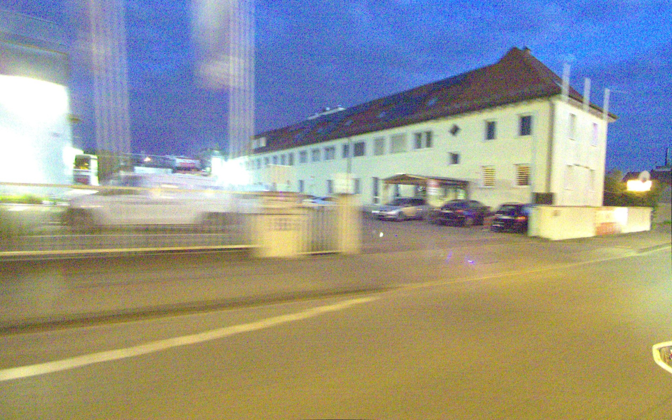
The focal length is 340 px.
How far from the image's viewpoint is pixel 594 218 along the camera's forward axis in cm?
1727

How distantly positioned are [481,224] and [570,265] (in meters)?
11.4

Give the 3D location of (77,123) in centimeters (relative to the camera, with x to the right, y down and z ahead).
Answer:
(-2482, -816, 3272)

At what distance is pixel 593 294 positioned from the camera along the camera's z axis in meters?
6.30

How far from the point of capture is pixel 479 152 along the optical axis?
2336 cm

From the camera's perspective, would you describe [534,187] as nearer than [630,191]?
Yes

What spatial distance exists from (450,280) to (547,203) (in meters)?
9.94

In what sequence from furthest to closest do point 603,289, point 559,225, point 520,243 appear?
1. point 559,225
2. point 520,243
3. point 603,289

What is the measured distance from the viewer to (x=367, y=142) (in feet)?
106

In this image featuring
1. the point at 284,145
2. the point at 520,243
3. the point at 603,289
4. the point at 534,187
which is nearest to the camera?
the point at 603,289

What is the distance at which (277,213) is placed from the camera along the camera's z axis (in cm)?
796

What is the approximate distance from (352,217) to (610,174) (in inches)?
1017

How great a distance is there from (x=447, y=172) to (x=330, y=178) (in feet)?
48.4

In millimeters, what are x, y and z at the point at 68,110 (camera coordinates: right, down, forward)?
(-21055, -7677, 26896)

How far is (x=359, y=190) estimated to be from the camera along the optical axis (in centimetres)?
3375

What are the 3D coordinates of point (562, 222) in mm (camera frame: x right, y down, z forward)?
(9798, 428, 15071)

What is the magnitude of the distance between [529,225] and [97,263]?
16165 mm

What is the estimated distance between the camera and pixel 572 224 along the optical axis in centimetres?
1566

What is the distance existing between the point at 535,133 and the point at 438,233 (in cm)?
1070

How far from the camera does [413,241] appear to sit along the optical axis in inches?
468

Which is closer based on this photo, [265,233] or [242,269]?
[242,269]

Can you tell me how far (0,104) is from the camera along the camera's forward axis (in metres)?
24.3

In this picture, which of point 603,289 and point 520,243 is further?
point 520,243
